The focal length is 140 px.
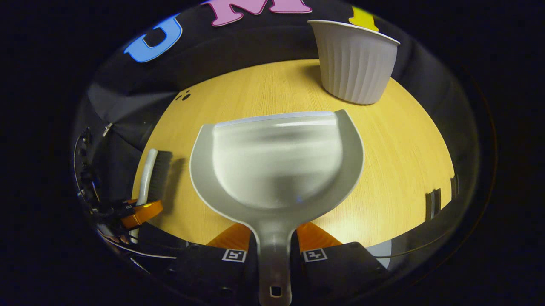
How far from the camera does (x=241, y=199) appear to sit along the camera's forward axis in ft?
0.468

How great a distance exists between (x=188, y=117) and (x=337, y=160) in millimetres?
406

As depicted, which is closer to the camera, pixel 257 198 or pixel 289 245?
pixel 289 245

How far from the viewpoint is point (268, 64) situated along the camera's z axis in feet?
1.390

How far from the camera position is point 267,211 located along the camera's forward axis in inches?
5.11

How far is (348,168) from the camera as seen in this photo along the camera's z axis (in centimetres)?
12.8

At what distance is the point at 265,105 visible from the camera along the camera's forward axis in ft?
0.984

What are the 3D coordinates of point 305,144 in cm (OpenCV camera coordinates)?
(3.9, -1.6, 16.1)

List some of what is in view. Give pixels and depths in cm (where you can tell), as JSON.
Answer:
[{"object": "bin", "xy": [353, 63]}, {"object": "dustpan", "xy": [276, 165], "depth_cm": 15.8}]

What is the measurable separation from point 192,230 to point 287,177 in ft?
0.674

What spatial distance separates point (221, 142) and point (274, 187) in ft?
0.323

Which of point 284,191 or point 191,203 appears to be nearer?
point 284,191

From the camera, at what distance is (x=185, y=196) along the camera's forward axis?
0.702 feet

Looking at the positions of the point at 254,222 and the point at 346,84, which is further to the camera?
the point at 346,84

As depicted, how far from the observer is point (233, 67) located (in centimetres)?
42.9

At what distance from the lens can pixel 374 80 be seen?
0.565 ft

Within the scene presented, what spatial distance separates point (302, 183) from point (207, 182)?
4.15 inches

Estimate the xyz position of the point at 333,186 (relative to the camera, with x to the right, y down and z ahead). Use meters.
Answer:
(0.063, 0.036, 0.130)
